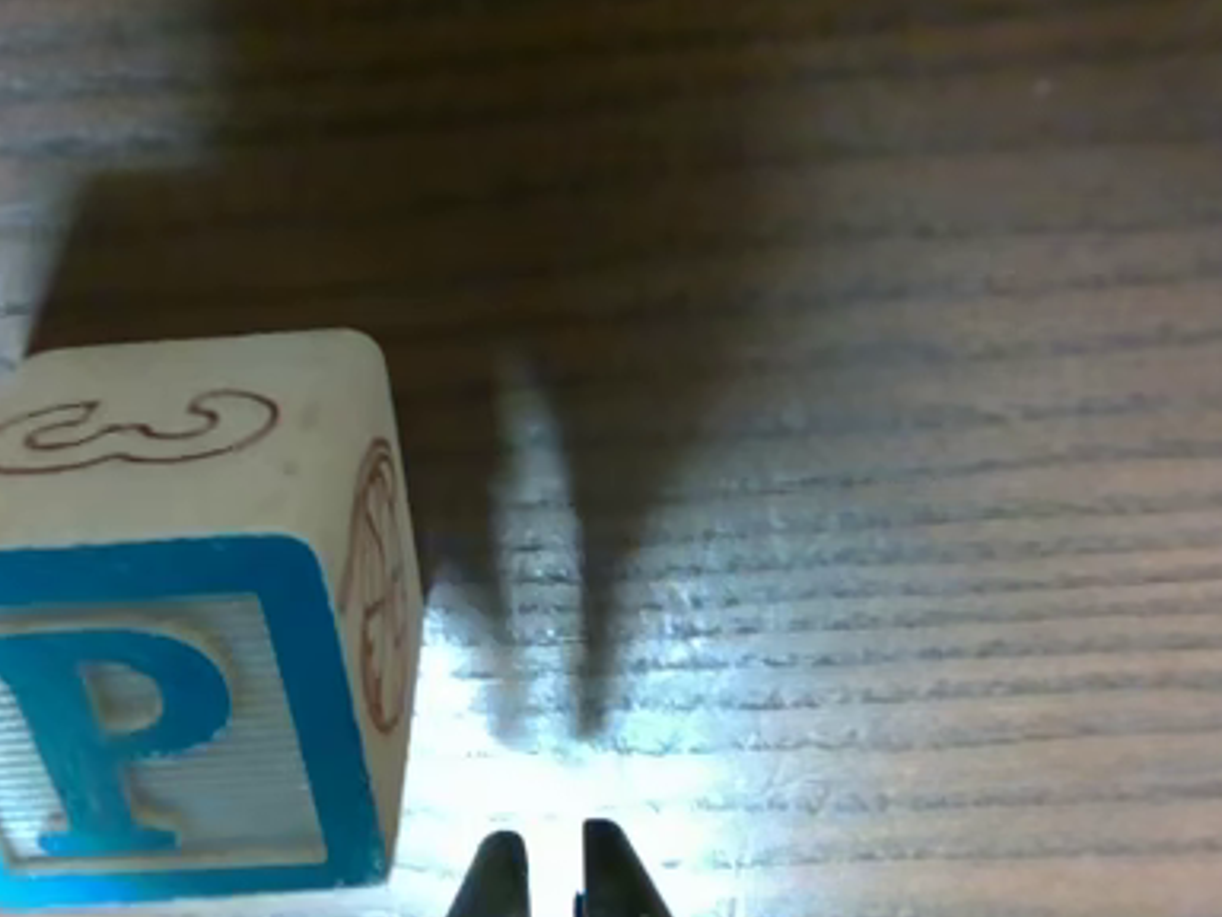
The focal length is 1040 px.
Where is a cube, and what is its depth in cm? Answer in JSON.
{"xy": [116, 597], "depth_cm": 5.9}
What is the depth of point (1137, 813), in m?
0.11
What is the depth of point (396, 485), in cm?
8.2
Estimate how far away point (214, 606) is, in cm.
6.0
